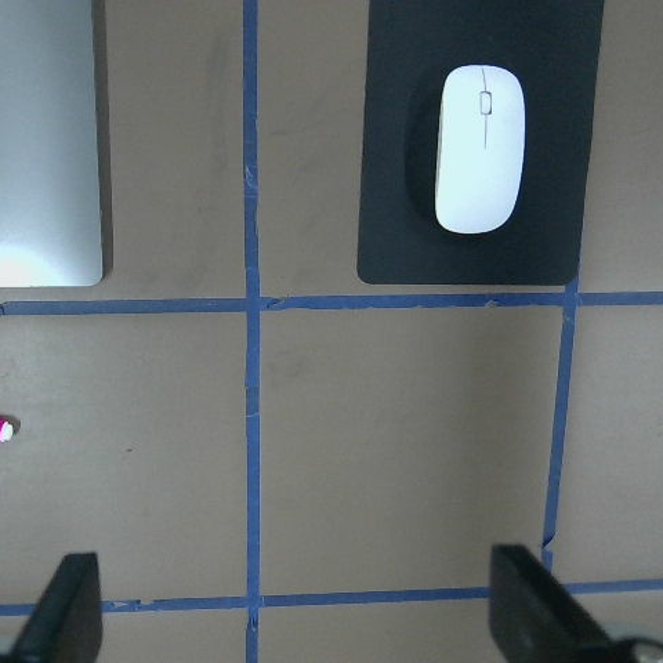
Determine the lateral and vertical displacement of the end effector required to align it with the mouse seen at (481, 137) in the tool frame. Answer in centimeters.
Right 14.3 cm and up 15.9 cm.

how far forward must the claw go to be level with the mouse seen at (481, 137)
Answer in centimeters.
28.4 cm.

